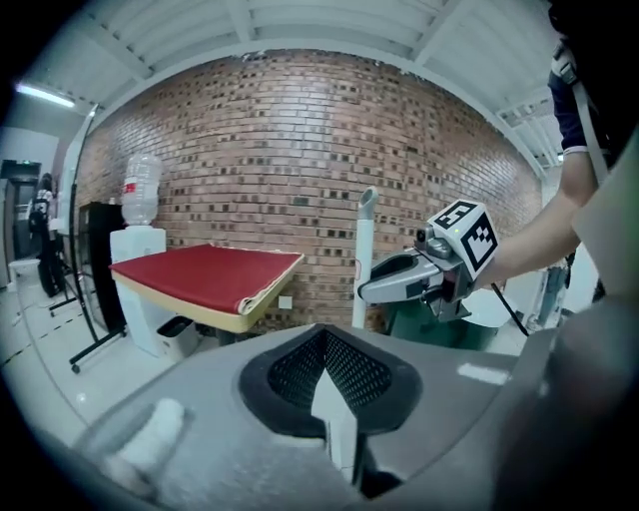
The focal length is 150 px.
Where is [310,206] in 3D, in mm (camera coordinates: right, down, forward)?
(-65, -280, 892)

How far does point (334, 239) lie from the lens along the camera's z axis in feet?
3.073

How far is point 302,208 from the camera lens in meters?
0.891

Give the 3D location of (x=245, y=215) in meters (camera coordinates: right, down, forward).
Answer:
(-0.469, -0.231, 0.871)

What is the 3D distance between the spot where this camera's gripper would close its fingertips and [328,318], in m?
1.014

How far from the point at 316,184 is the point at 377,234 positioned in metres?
0.504

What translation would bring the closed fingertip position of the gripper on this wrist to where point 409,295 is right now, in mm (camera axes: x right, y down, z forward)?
(102, 1, 58)

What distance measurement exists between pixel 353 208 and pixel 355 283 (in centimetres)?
79.6

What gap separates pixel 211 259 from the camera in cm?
51.6

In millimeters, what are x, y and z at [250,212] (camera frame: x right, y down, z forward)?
(-436, -248, 870)

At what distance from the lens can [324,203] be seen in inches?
35.23

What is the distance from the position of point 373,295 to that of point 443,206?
123.3cm

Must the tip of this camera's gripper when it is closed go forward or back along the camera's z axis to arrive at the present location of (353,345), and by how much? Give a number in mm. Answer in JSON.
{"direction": "back", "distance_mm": 33}

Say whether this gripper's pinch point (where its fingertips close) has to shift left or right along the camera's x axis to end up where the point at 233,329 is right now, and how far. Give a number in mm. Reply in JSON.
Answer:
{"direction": "left", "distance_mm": 159}

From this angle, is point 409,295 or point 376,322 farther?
point 376,322

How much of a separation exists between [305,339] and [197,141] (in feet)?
4.527

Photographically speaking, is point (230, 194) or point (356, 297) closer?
point (356, 297)

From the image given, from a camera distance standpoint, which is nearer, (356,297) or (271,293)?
(356,297)

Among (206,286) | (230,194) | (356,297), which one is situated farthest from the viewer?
(230,194)

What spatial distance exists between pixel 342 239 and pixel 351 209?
196 mm

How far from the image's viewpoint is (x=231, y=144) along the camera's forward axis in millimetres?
783

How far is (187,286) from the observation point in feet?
0.882

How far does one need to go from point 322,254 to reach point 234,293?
697 millimetres

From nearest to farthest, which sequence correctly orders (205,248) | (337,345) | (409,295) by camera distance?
(337,345), (409,295), (205,248)

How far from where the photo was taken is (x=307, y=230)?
3.004 ft

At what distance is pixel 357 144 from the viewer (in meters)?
0.841

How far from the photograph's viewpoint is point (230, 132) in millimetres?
765
